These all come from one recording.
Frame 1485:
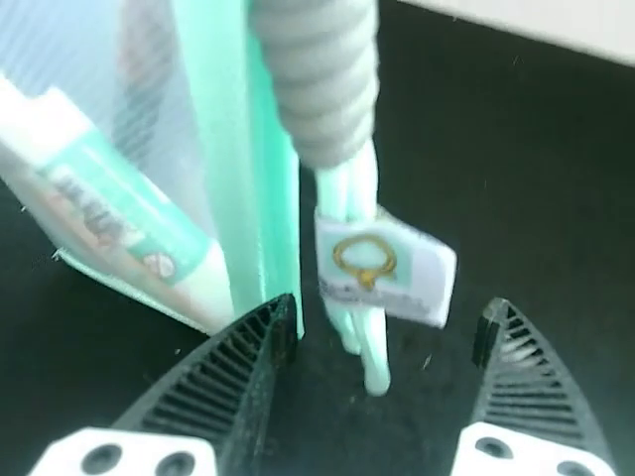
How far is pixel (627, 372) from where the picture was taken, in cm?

20.9

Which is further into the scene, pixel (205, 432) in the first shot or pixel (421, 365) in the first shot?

pixel (421, 365) in the first shot

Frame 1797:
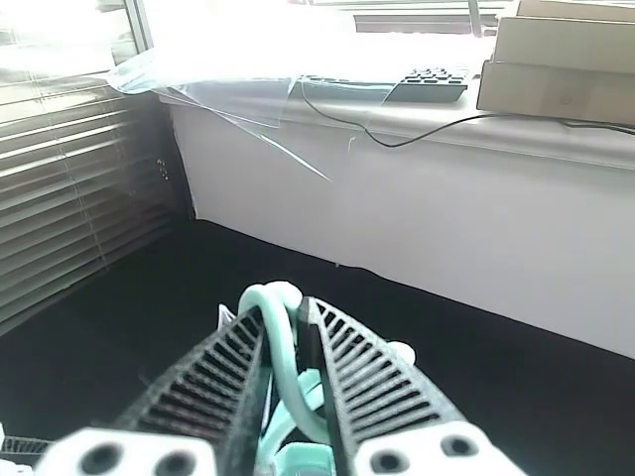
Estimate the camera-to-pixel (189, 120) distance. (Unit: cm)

64.4

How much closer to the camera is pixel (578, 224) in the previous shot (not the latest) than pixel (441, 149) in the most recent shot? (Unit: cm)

20.5

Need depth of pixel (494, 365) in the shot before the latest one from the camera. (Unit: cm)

9.8

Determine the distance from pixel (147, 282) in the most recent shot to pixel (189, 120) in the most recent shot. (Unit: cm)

24.3

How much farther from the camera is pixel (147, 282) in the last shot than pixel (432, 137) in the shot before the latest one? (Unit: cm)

35.9

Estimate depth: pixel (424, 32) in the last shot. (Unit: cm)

75.8

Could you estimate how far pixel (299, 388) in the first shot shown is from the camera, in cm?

20.5

